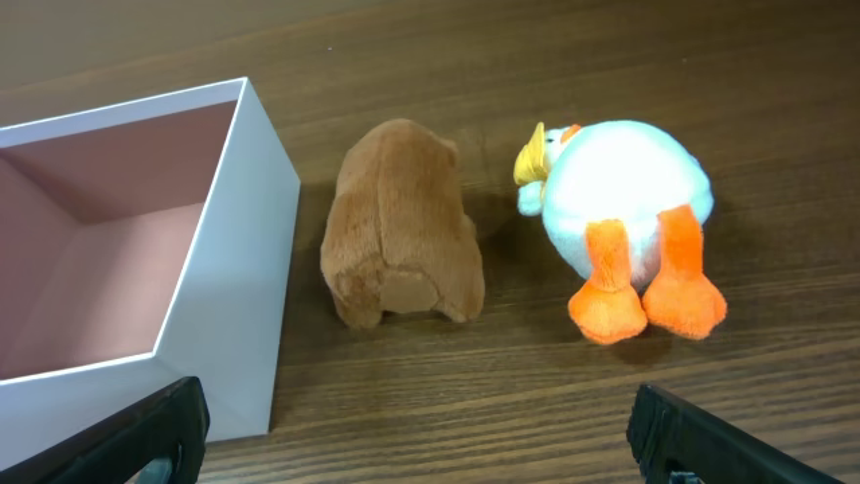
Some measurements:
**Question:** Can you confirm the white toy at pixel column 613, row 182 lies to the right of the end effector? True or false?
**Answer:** True

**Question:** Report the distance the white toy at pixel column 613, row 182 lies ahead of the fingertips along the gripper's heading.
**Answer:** 0.101 m

